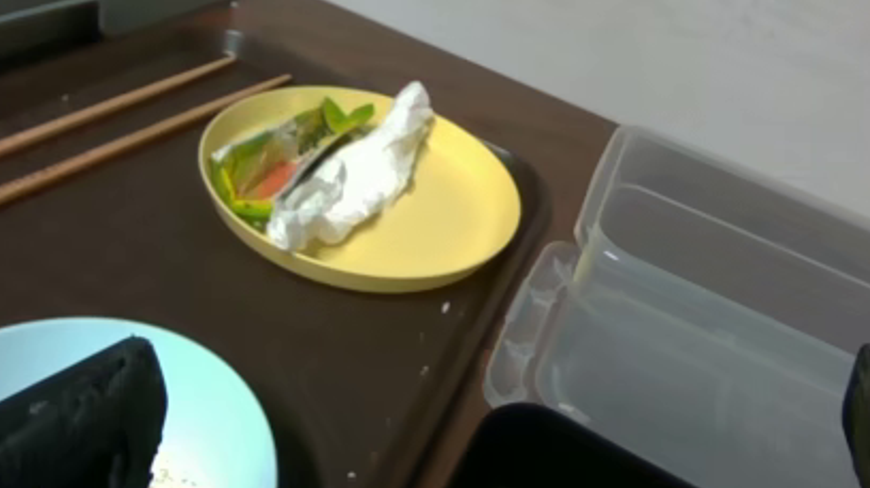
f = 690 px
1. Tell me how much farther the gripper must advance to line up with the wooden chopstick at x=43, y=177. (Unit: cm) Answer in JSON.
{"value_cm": 22.8}
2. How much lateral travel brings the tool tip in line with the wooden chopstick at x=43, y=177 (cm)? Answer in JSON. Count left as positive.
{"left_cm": 22.4}
